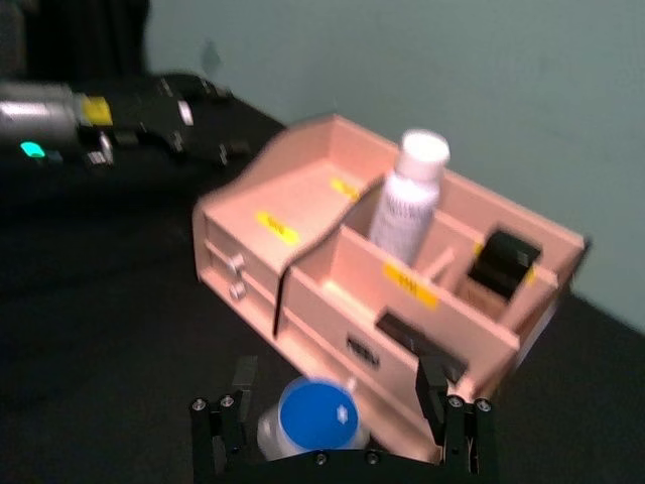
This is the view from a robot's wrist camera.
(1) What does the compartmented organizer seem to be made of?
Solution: Wood or wood-like board
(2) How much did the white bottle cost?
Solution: The photo can't show that.
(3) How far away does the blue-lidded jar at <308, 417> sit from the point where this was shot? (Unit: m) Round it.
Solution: That's 0.26 metres.
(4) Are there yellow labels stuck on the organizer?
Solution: Yes, there are several yellow labels on it.
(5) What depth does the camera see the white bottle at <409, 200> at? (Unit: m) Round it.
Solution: It's about 0.29 metres away.
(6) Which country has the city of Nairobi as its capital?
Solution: Nairobi is the capital of Kenya.
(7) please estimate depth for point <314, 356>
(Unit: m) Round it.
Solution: Depth: 0.34 metres.
